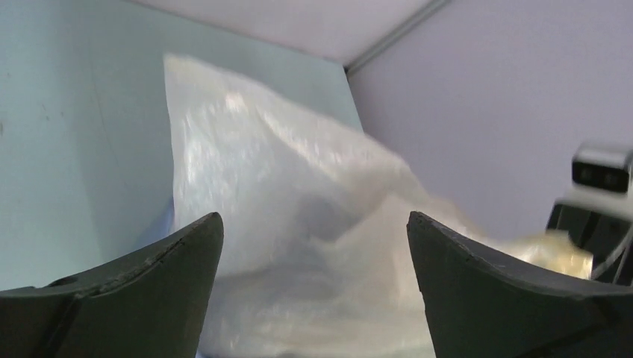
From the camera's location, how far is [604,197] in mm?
285

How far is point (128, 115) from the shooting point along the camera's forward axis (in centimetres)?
51.3

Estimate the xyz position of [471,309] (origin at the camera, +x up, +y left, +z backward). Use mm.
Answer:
(-36, -42, -88)

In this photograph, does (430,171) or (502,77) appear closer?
(502,77)

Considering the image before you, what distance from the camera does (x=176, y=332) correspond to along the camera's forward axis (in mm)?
101

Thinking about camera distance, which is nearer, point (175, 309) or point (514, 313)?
point (514, 313)

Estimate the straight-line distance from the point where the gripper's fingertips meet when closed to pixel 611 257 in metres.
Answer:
0.276

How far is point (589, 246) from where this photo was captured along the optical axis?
278 millimetres

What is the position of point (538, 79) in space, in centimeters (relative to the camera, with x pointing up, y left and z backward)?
(22.5, -49.3, -70.9)

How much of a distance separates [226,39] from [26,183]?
465mm

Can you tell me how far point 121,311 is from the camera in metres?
0.073

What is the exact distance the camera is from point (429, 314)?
0.398ft

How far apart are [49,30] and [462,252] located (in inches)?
25.03

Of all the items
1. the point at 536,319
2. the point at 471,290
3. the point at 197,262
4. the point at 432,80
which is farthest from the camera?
the point at 432,80

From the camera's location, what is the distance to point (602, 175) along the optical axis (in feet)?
0.927

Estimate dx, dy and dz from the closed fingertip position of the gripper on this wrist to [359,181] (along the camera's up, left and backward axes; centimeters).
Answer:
(1.6, -4.0, -15.2)

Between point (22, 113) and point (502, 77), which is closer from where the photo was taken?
point (22, 113)

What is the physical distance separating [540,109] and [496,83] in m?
0.115

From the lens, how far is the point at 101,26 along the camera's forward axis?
52.8 cm

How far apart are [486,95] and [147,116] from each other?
752mm

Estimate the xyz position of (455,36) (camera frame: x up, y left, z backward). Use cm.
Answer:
(37.2, -35.7, -82.5)

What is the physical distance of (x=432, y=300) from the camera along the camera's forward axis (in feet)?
0.388

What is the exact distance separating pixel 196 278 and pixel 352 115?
863 mm

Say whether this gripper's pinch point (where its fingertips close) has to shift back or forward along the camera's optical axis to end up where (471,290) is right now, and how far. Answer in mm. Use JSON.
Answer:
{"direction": "back", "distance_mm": 62}

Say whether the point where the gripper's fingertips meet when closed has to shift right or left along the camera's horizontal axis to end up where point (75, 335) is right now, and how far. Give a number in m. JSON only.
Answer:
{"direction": "left", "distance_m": 0.044}

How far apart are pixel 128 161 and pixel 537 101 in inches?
32.65

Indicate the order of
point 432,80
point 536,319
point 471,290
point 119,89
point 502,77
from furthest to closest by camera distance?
point 432,80
point 502,77
point 119,89
point 471,290
point 536,319
